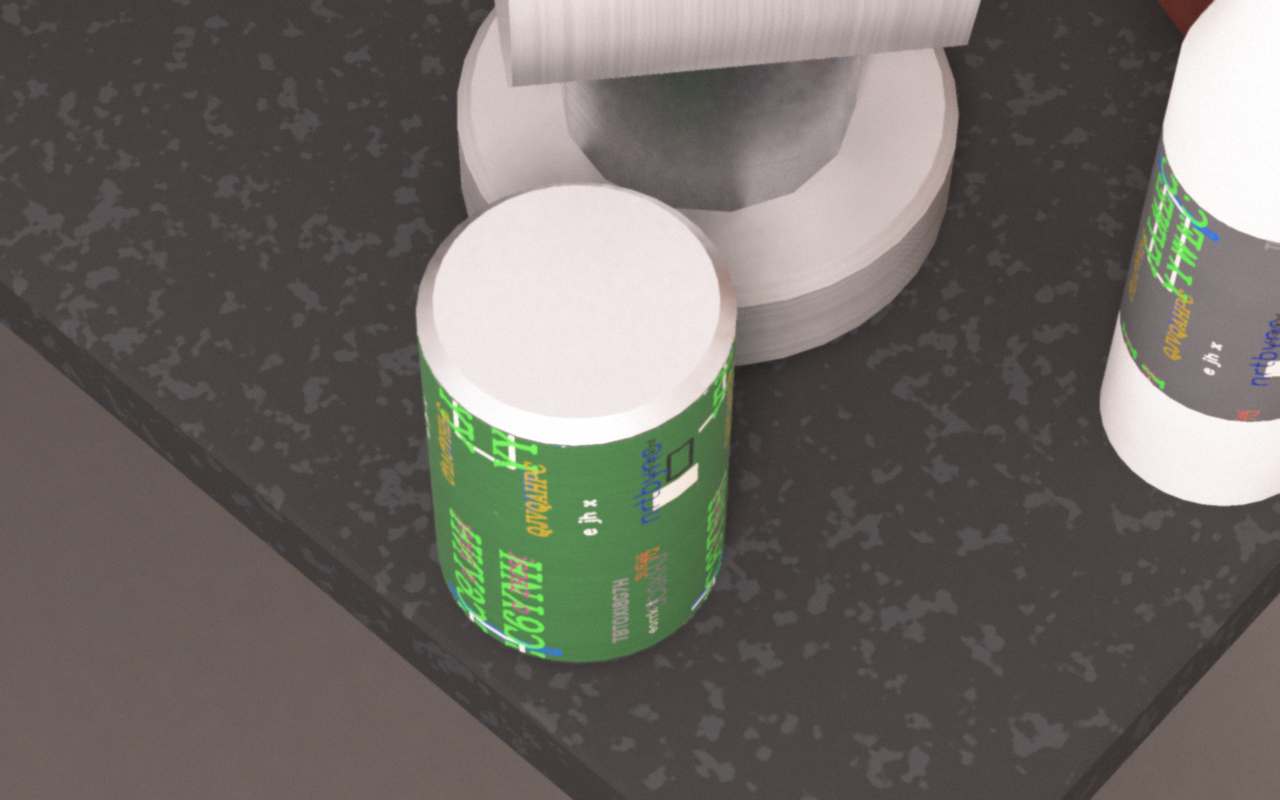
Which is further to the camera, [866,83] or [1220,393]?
[866,83]

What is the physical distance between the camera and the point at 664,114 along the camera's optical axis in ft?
2.579

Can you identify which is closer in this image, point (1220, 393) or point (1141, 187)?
point (1220, 393)

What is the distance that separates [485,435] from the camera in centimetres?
70.1

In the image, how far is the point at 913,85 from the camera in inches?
33.14

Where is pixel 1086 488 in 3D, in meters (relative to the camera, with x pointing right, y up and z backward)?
(0.117, -0.023, -0.812)

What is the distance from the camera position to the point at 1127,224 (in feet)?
2.821

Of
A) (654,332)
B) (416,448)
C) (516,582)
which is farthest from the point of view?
(416,448)

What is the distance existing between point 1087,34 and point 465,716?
3.027 ft

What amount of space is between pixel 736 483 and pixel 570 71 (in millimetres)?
127

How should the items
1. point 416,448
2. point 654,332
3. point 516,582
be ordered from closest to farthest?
point 654,332
point 516,582
point 416,448

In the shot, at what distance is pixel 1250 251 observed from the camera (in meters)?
0.720

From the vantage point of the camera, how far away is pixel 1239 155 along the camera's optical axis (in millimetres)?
697

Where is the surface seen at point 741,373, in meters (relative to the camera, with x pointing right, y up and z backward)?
(0.027, 0.007, -0.831)

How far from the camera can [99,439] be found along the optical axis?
1846 millimetres

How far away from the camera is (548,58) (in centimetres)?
74.1

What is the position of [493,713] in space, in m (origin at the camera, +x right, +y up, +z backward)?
(-0.038, -0.080, -0.793)

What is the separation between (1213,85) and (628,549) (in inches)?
6.84

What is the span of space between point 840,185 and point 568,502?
15.3 centimetres

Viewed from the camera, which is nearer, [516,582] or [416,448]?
[516,582]

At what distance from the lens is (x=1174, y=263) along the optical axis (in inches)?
29.24

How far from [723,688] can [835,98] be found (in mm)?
156

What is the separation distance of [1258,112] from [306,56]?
311mm
